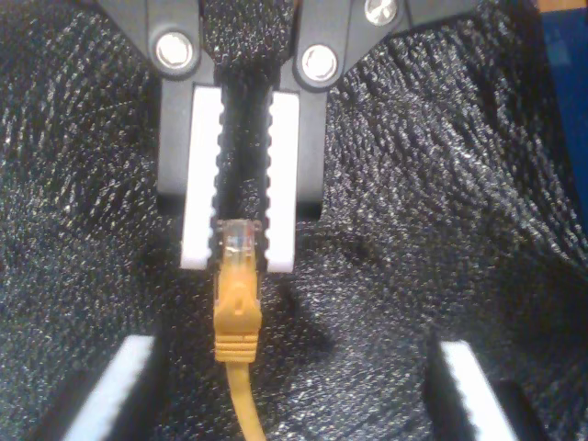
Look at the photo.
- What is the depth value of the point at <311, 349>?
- About 431 mm
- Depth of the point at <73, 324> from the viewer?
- About 423 mm
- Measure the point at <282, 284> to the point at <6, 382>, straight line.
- About 214 mm
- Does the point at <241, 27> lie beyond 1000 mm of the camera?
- No
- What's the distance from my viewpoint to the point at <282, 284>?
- About 440 mm
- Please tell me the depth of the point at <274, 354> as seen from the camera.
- About 428 mm
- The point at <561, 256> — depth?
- About 463 mm
